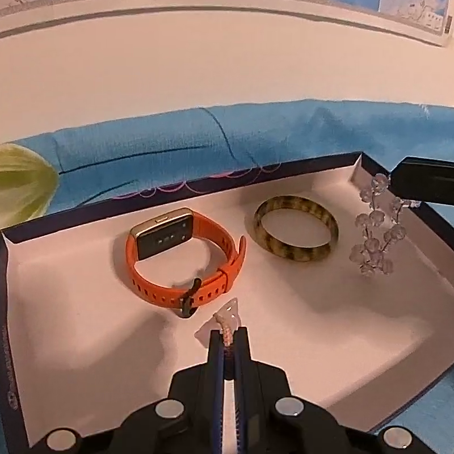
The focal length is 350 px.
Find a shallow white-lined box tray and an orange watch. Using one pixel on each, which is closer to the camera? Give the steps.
Shallow white-lined box tray: pixel (84, 351), depth ~ 16.8 cm
Orange watch: pixel (166, 231), depth ~ 21.4 cm
Compare the depths: 16.8 < 21.4
Closer to the camera: shallow white-lined box tray
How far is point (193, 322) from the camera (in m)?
0.187
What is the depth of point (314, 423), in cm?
7.1
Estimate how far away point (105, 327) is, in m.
0.180
